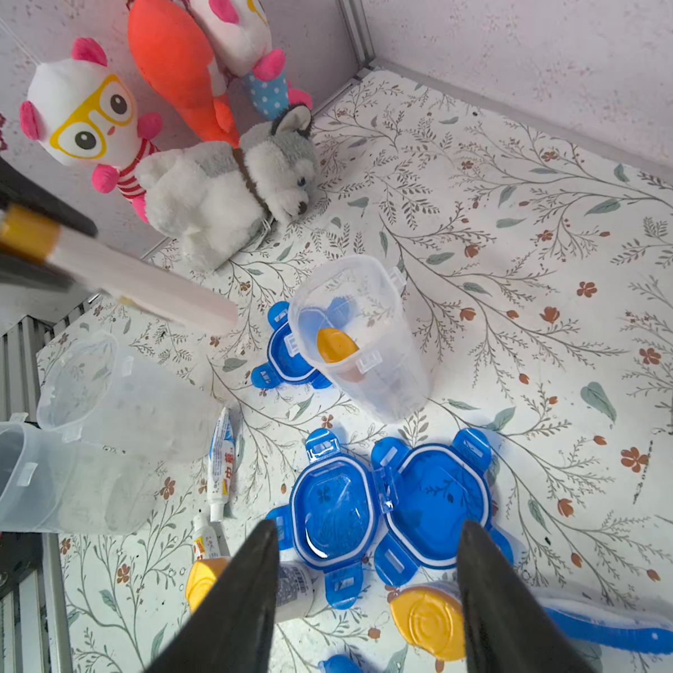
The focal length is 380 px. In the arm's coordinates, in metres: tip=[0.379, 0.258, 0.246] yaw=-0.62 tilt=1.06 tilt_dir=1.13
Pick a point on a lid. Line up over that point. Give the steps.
Lid: at (426, 611)
Spot straight below the gripper: (463, 575)
Gap right in the image ≈ -0.007 m
Gap up in the image ≈ -0.017 m
Image right, in the arm's axes = (cos(yaw), sin(yaw)) = (cos(-0.62), sin(-0.62)) = (0.814, -0.581)
Image up, in the arm's axes = (-sin(yaw), cos(yaw)) = (0.581, 0.814)
Move = gap right × image right + gap up × image up = -0.007 × (0.814, -0.581) + (-0.017) × (0.581, 0.814) = (-0.016, -0.010) m
Goal = tip + move = (0.379, 0.258) + (-0.016, -0.010) = (0.363, 0.248) m
Distance to move = √((-0.016)² + (-0.010)²) = 0.019 m
Lined up to begin with (within 0.02 m)? 0.019 < 0.02, so yes
